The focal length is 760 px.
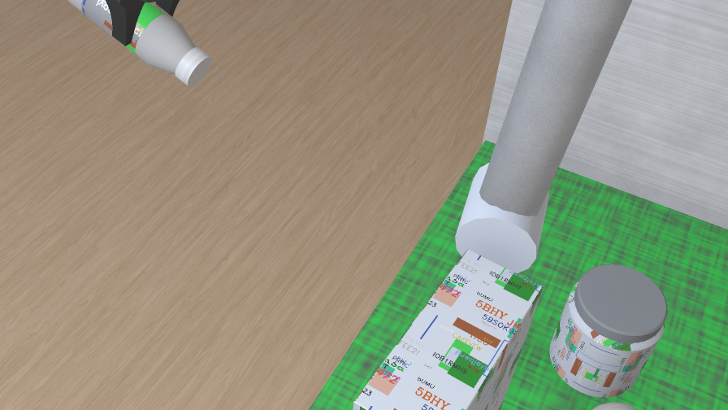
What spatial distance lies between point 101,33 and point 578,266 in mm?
1962

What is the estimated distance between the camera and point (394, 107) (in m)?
2.205

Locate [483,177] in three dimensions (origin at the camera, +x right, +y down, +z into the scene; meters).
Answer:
(0.101, -0.023, 0.641)

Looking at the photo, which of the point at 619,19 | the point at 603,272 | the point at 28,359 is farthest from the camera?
the point at 28,359

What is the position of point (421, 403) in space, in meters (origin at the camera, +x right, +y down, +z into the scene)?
(0.038, 0.132, 0.508)

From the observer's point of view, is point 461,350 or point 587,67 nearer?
point 587,67

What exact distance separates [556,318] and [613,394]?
10.2cm

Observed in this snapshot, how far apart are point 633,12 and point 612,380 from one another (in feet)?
1.293

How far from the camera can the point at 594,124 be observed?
0.942 m

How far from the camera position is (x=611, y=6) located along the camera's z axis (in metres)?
0.464

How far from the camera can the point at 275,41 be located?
2.410m

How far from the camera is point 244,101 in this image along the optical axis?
2.193m

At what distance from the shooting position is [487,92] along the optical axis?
2.278m

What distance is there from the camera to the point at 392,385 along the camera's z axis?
1.697 feet

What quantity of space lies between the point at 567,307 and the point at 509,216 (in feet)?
0.543

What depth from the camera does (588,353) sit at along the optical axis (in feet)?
2.295

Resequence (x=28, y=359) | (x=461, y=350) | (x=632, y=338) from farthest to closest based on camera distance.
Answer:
(x=28, y=359) → (x=632, y=338) → (x=461, y=350)

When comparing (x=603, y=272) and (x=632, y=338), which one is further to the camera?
(x=603, y=272)

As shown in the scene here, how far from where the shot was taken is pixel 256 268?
1.768m

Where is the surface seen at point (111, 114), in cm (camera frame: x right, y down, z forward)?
(-70.2, -25.2, 212.5)

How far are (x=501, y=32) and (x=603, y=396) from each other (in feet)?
6.343

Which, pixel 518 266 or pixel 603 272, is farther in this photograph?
pixel 603 272
